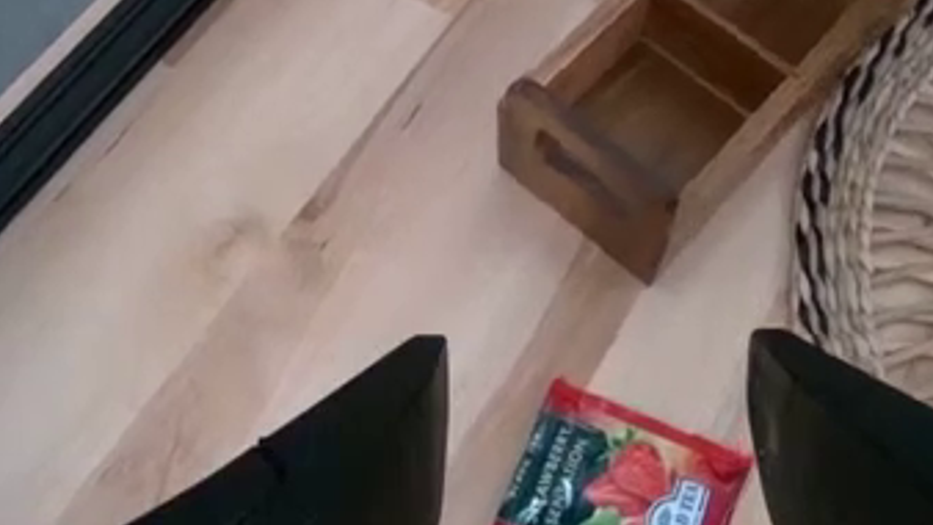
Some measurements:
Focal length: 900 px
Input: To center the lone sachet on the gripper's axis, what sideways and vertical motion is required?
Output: 0.8 inches to the right, 5.5 inches down.
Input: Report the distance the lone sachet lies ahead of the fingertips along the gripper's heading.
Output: 6.2 inches.
